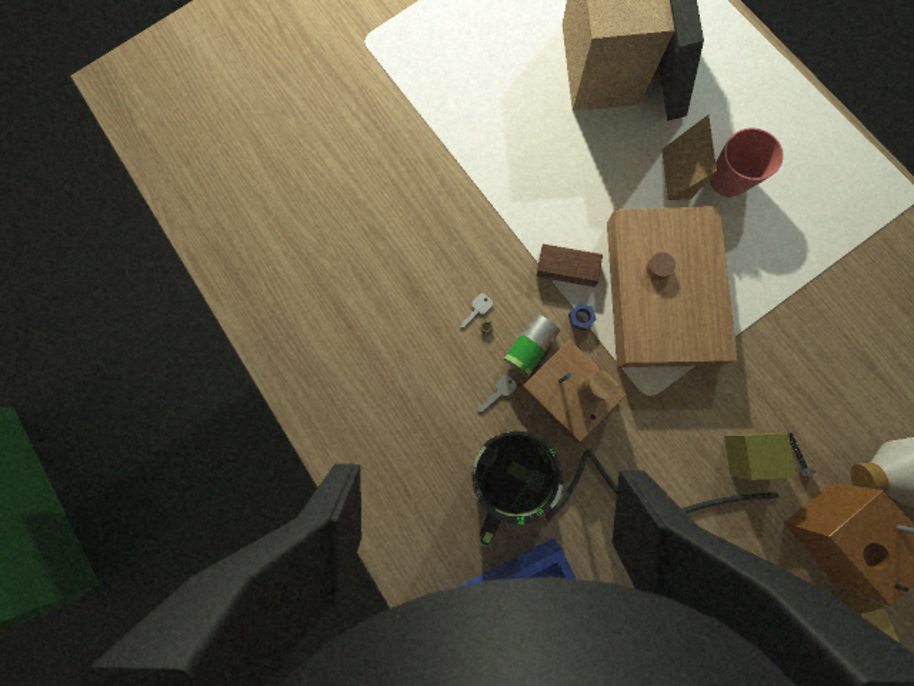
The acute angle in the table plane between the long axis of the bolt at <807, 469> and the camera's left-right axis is 71 degrees.
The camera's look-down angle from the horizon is 79 degrees.
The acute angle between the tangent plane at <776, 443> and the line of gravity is 90 degrees.
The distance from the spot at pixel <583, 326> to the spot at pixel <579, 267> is 66 mm.
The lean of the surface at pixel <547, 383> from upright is 90 degrees.
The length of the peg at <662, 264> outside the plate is 12 mm.
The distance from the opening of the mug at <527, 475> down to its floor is 91 mm.
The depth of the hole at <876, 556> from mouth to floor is 13 mm.
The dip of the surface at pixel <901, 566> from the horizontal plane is 0 degrees.
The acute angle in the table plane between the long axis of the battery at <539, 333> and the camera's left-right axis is 54 degrees.
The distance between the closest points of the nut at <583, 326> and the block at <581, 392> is 24 mm.
